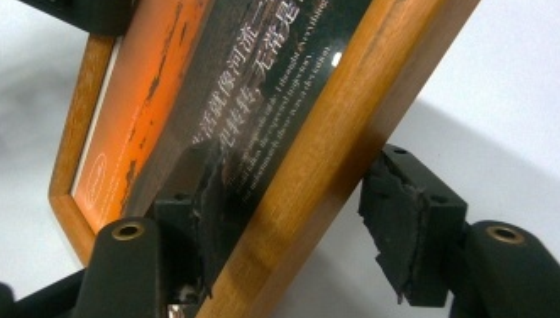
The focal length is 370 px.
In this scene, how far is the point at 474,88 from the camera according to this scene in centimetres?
20.7

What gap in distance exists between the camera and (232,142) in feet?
0.31

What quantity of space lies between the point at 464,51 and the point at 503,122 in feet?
0.18

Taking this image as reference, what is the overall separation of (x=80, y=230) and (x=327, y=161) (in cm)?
13.4

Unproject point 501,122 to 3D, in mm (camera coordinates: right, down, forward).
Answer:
(113, -19, 194)

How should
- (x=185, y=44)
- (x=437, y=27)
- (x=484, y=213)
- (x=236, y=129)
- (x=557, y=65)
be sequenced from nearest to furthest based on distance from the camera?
(x=437, y=27) → (x=236, y=129) → (x=185, y=44) → (x=484, y=213) → (x=557, y=65)

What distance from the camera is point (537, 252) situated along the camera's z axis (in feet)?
0.21

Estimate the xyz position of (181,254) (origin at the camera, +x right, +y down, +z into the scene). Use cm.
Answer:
(-2.0, 1.9, 7.2)

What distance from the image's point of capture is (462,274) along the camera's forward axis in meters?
0.07

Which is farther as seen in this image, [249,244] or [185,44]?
[185,44]

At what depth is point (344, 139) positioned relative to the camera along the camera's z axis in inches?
2.97

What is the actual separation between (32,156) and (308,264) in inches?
6.88

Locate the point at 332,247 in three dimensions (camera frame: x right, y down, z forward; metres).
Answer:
(0.023, 0.039, 0.165)

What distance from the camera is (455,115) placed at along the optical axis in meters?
0.20

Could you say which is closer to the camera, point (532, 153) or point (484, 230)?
point (484, 230)

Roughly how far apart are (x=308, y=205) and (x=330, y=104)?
22mm

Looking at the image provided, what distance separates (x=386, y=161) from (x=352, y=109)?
2.3 cm

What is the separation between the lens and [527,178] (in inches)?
6.90

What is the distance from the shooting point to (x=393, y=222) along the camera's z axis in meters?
0.08

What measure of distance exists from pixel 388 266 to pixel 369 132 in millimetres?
33

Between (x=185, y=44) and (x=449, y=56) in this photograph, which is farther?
(x=449, y=56)

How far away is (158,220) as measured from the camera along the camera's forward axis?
7.0 cm

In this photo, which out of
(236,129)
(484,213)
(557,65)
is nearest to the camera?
(236,129)
